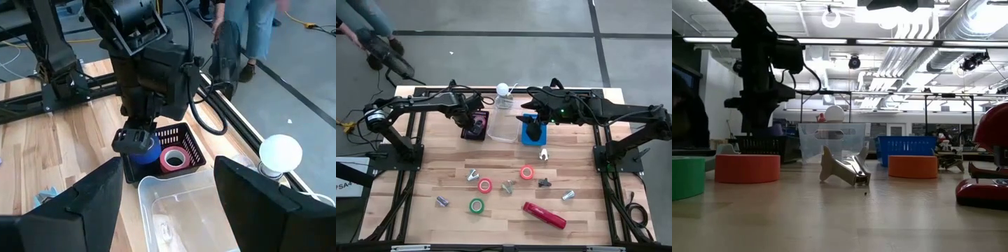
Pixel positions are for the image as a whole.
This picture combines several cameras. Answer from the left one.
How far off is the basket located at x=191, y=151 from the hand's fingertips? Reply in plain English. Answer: The separation between the fingertips and the basket located at x=191, y=151 measures 14.7 in.
